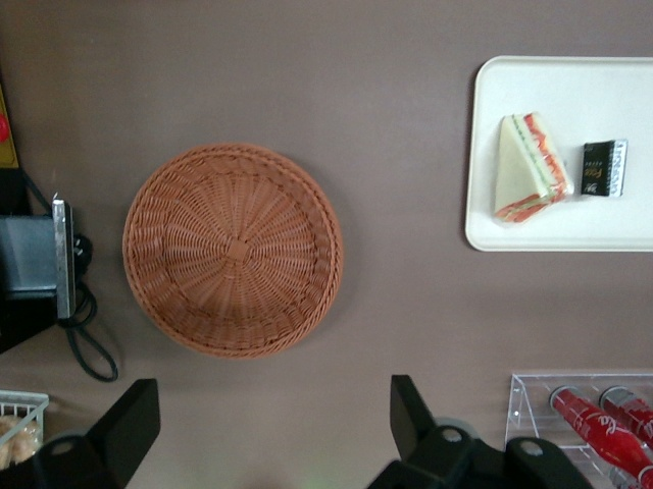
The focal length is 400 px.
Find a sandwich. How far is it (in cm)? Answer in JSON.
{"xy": [534, 180], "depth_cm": 47.8}
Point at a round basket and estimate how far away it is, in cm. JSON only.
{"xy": [232, 239], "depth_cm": 56.2}
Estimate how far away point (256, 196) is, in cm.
55.2
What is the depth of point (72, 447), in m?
0.10
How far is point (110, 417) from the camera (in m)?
0.11
